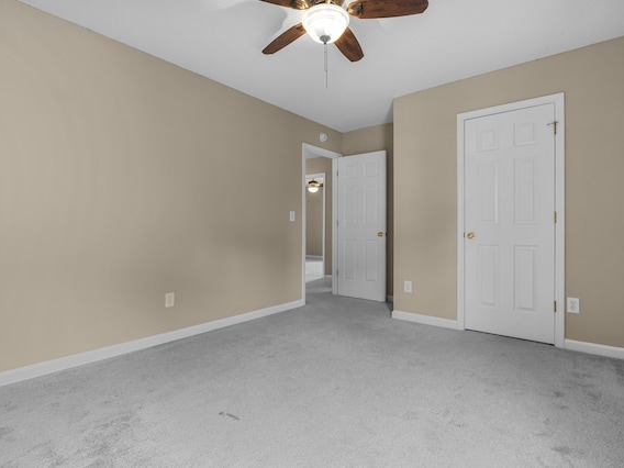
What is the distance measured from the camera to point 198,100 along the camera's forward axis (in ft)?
10.9

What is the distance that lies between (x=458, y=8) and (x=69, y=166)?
9.84 ft

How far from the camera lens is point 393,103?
3.92m

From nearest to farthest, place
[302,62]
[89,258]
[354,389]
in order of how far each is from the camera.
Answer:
1. [354,389]
2. [89,258]
3. [302,62]

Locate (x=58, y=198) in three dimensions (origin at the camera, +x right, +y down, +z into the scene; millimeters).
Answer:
(-1834, -259, 2442)

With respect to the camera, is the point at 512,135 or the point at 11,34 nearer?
the point at 11,34

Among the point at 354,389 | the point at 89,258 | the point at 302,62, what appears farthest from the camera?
the point at 302,62

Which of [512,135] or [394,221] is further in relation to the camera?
[394,221]

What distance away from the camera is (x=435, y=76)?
334 cm

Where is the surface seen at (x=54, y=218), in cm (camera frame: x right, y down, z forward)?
(-185, -11, 242)

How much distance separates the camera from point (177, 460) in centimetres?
147

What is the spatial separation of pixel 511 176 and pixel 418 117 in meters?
1.18

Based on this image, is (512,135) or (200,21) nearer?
(200,21)

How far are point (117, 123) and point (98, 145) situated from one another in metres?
0.25

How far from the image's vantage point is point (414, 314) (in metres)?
3.75

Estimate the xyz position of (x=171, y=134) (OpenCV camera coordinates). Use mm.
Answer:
(-1292, -917, 3102)

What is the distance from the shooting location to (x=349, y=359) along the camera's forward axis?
262 cm

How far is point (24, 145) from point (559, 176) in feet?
13.6

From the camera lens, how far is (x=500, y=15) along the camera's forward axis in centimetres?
238

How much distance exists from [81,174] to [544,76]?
395 centimetres

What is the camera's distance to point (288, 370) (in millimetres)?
2409

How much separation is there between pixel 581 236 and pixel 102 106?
13.3 feet

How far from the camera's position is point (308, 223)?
33.6 ft
